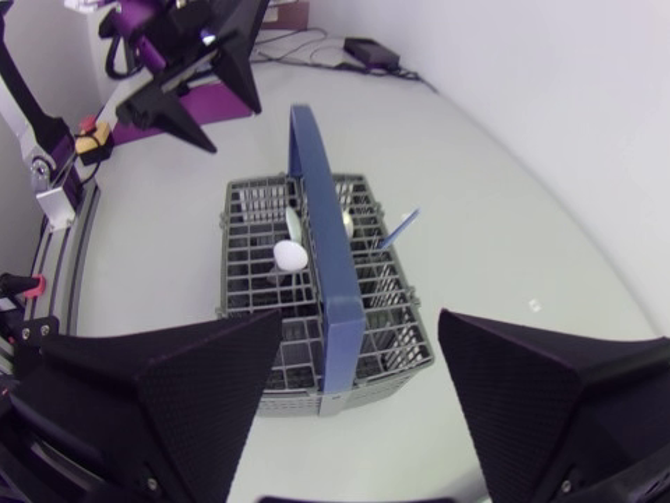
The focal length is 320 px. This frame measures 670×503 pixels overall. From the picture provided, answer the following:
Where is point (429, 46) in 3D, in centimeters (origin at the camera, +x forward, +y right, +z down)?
(81.6, 28.5, -64.4)

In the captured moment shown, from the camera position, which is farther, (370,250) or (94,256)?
(94,256)

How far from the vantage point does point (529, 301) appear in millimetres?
392

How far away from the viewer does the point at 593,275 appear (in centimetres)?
42.9

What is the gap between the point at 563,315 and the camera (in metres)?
0.377

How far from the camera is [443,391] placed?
1.015ft

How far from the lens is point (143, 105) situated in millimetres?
217

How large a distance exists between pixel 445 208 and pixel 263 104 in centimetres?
49.0

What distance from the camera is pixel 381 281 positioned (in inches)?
10.16

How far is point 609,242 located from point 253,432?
0.676 meters

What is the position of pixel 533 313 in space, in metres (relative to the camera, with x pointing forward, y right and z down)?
(0.379, 0.278, 0.092)

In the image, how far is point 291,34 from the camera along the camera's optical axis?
1.185 m

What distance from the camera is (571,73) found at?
0.428 metres

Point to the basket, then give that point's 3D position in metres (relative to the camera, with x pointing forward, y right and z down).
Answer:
(281,299), at (0.236, -0.041, 0.036)

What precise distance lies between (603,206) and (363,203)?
51.6 centimetres

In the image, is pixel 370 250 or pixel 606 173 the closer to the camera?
pixel 370 250

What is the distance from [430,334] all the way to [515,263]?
20.1cm

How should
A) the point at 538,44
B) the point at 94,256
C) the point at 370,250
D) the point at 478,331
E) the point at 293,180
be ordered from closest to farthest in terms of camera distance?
the point at 478,331 < the point at 370,250 < the point at 293,180 < the point at 94,256 < the point at 538,44
